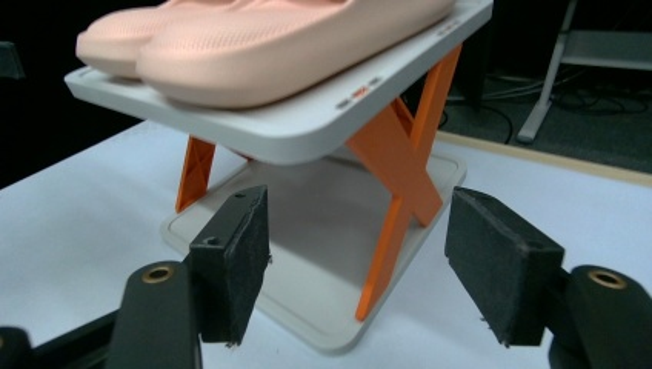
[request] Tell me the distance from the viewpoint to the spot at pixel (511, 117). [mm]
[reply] Roughly 1731 mm
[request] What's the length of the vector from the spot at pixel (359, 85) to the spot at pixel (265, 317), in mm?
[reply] Roughly 196 mm
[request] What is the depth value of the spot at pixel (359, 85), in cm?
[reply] Roughly 15.9 cm
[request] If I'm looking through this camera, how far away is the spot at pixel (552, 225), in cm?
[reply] Roughly 30.0 cm
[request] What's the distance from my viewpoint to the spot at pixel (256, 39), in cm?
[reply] Roughly 14.5 cm
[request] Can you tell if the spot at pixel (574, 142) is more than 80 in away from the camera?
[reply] Nope
